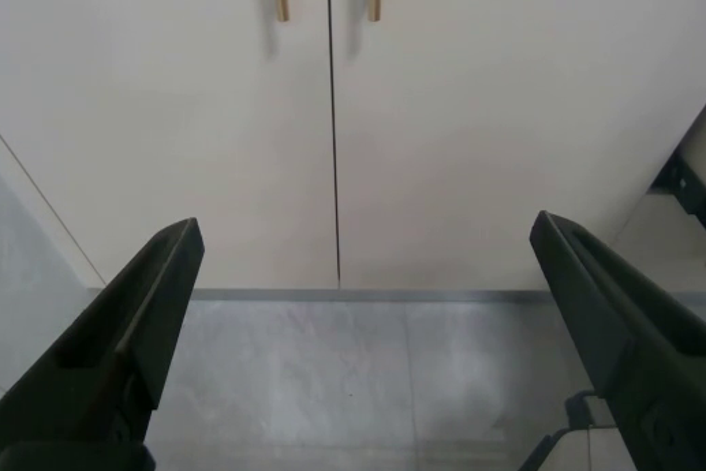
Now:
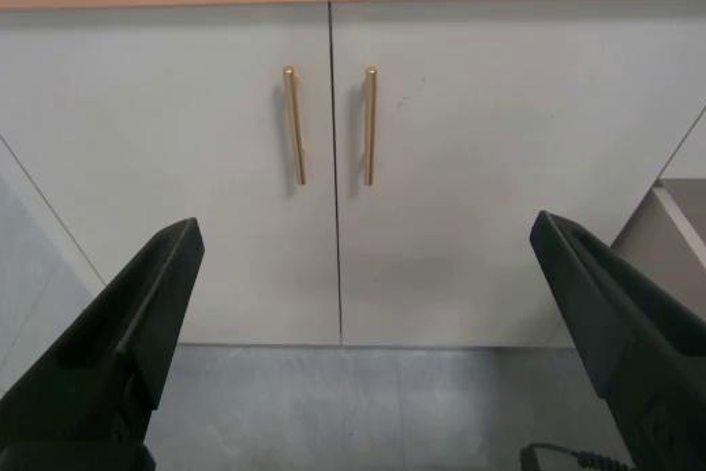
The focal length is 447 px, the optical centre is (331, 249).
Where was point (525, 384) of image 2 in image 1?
[554, 337]
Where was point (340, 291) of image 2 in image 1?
[336, 209]
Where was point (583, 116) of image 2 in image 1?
out of view
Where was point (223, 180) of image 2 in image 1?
[178, 28]
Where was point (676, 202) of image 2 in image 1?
out of view
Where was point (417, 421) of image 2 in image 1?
[429, 379]
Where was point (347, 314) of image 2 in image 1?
[345, 244]
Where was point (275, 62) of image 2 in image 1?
out of view
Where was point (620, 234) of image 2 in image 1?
[689, 118]
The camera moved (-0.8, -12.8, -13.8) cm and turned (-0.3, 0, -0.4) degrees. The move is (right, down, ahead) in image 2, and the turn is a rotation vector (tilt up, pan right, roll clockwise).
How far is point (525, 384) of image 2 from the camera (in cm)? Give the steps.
Same point in image 1: (554, 337)
Lens distortion: small
With the camera's turn undone = (554, 337) rotated by (0.3, 0, 0.4) degrees = (553, 336)
Parallax in y = 336 - 384 = -48 px
Pixels from centre = 336 - 249 = 87 px
Depth = (focal length * move down - pixels from centre * move ahead) / parallax = (447 * (-12.8) - 87 * (-13.8)) / (-48) = (-5721.6 - (-1200.6)) / (-48) = -4521 / (-48) = 94.2 cm
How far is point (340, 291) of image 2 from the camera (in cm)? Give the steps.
Same point in image 1: (336, 209)
Lens distortion: small
With the camera's turn undone = (336, 209) rotated by (0.3, 0, 0.4) degrees = (336, 207)
Parallax in y = 207 - 291 = -84 px
Pixels from centre = 207 - 249 = -42 px
Depth = (focal length * move down - pixels from centre * move ahead) / parallax = (447 * (-12.8) - (-42) * (-13.8)) / (-84) = (-5721.6 - 579.6) / (-84) = -6301.2 / (-84) = 75.0 cm
